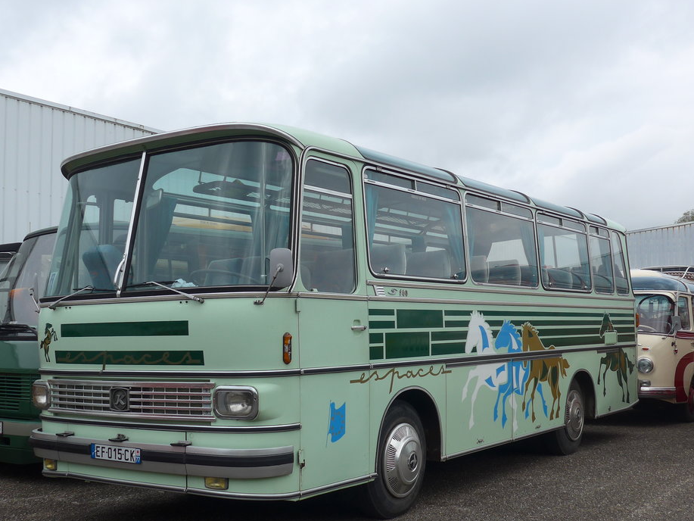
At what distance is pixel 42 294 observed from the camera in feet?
26.9

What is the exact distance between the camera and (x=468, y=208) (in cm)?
776

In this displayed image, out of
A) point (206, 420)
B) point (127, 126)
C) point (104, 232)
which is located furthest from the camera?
point (127, 126)

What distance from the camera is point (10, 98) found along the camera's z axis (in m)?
14.8

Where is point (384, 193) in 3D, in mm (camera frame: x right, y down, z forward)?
(304, -541, 6503)

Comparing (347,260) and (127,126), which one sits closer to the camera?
(347,260)

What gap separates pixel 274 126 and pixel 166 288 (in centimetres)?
132

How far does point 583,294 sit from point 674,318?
379 cm

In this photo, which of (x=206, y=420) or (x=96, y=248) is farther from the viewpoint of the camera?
(x=96, y=248)

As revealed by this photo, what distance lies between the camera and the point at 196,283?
5365 millimetres

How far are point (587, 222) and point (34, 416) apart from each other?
7185 mm

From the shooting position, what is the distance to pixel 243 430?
16.5 feet

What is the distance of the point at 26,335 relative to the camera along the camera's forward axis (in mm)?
7755

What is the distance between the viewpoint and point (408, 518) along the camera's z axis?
6.23 meters

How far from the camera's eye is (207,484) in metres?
5.09

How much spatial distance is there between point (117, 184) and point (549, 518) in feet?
13.9

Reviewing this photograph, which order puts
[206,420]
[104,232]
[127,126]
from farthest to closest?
[127,126], [104,232], [206,420]

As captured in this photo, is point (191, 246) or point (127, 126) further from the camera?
point (127, 126)

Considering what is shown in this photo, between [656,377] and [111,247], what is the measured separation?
9422 millimetres

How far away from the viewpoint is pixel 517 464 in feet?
29.0

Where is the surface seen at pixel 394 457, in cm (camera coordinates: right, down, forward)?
(37, 153, 616)

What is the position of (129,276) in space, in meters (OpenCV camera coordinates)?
(-1.56, 0.11, 5.67)

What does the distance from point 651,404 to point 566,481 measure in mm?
7371
